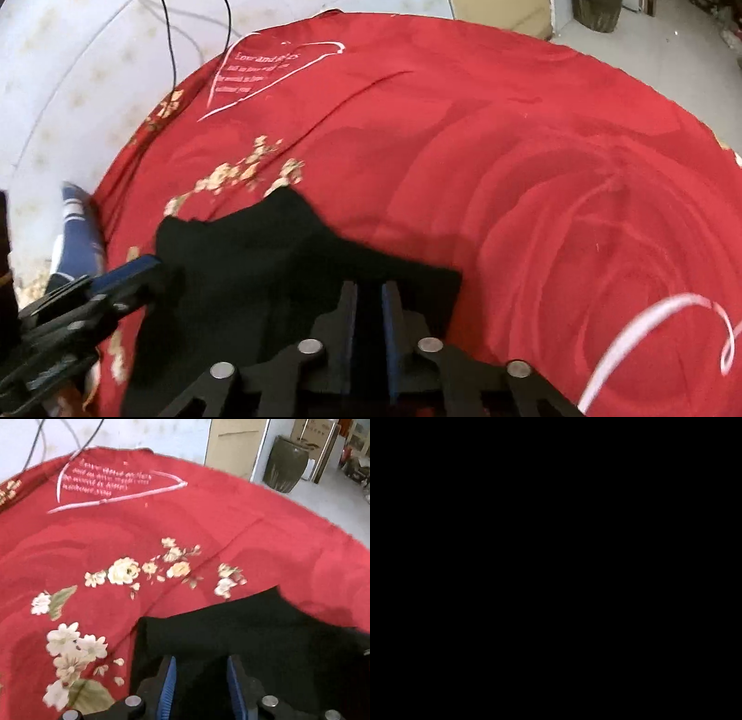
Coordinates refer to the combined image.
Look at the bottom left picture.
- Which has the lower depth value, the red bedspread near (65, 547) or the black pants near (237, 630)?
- The black pants
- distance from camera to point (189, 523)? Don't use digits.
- Twenty-three centimetres
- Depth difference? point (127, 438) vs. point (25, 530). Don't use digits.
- Twenty-one centimetres
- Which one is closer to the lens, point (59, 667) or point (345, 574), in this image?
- Point (59, 667)
